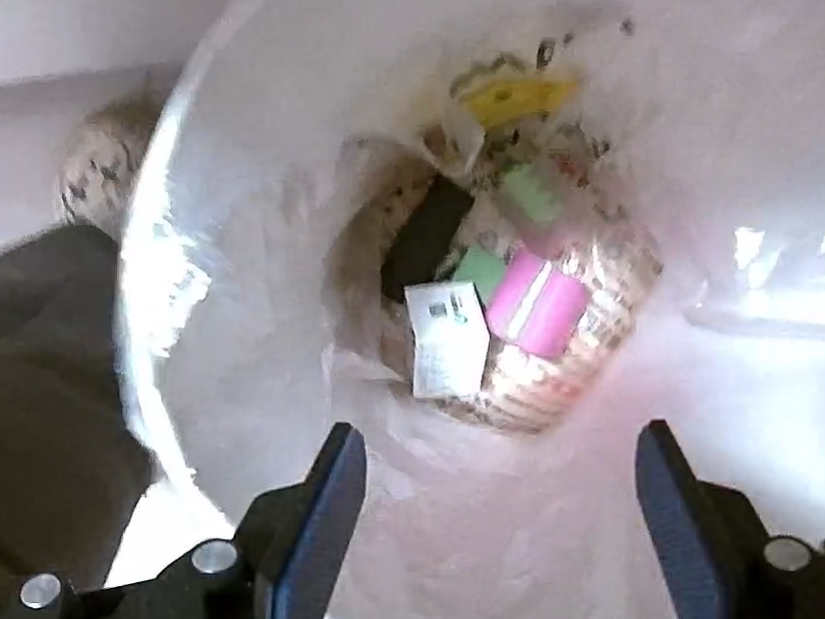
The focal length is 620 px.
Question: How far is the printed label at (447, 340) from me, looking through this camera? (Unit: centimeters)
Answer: About 37.6 cm.

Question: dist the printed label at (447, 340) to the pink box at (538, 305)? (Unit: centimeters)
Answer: About 6.1 cm.

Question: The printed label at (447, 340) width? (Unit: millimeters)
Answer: About 48 mm.

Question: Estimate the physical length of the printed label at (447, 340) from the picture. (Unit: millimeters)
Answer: About 74 mm.

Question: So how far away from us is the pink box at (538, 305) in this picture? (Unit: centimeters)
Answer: About 38.7 cm.

